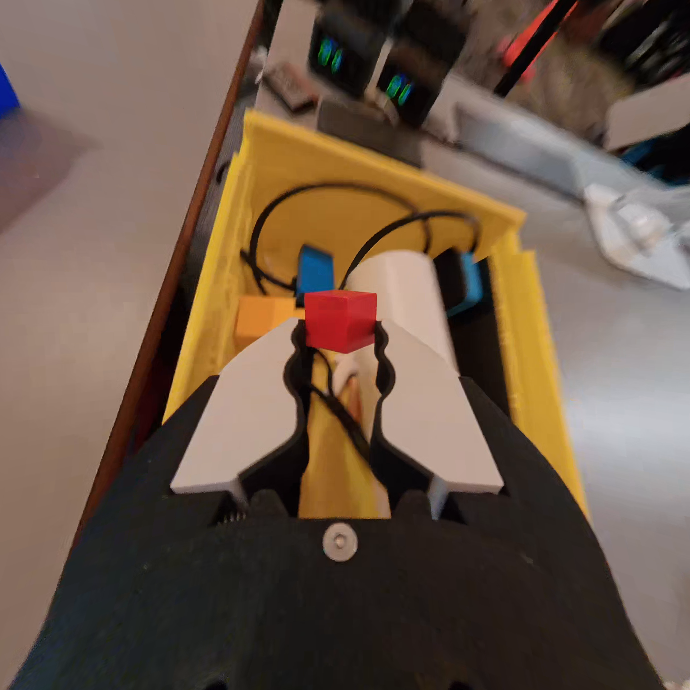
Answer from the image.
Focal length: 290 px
How far does the surface at x=67, y=133 lie from the point of view of this shot? approximately 9.0 inches
How far into the scene is the surface at x=615, y=424, counting from the camera? approximately 13.5 inches
How far away from the viewer does the surface at x=565, y=212 sit? approximately 18.1 inches
Figure out whether the surface at x=540, y=347 or the surface at x=541, y=164 is nearer the camera. the surface at x=540, y=347
Give me the depth of the surface at x=344, y=439. approximately 8.8 inches
Tell me the distance from the viewpoint to the surface at x=22, y=154. approximately 8.3 inches
The surface at x=541, y=164 and the surface at x=67, y=133: distance? approximately 24.3 inches
